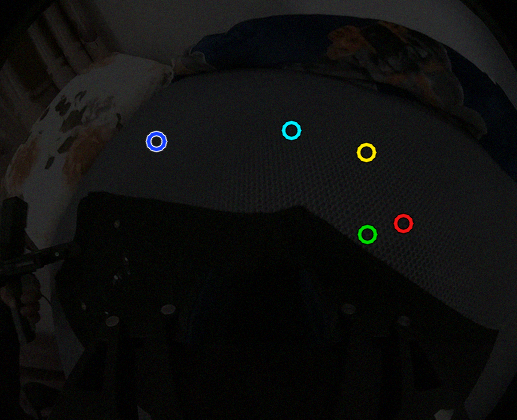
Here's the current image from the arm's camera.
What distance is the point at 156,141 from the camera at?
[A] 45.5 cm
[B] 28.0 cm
B
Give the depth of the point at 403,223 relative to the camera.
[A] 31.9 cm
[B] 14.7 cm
B
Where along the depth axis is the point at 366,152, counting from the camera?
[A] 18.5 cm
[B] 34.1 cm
A
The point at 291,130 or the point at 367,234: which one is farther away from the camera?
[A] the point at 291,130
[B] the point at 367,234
A
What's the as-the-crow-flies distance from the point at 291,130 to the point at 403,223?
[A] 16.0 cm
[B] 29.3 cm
A
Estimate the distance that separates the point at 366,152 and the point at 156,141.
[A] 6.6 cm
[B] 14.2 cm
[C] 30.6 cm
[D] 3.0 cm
C
